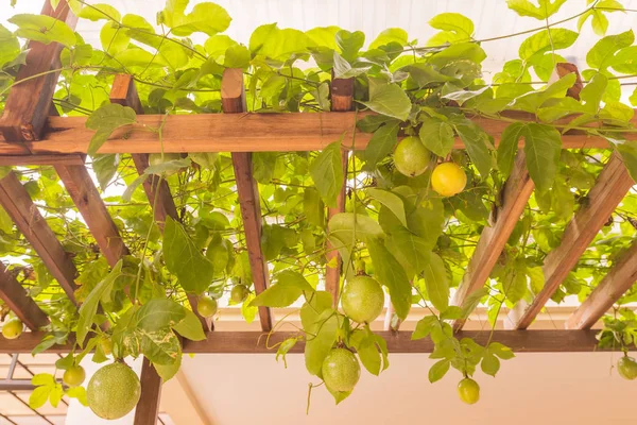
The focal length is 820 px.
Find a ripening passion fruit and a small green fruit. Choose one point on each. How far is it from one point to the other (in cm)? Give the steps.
Ripening passion fruit: at (362, 299), depth ≈ 116.9 cm
Small green fruit: at (113, 391), depth ≈ 117.5 cm
Offset in the image plane ≈ 37.9 cm
Depth offset = 117.5 - 116.9 = 0.6 cm
Total distance = sqrt(offset in the image plane^2 + depth offset^2) = sqrt(37.9^2 + 0.6^2) = 37.9 cm
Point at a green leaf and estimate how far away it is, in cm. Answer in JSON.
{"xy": [93, 303], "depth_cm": 118.2}
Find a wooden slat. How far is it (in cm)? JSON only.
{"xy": [246, 188], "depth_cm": 144.9}
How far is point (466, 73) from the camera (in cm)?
124.9
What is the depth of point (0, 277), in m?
1.90
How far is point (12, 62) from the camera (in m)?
1.33
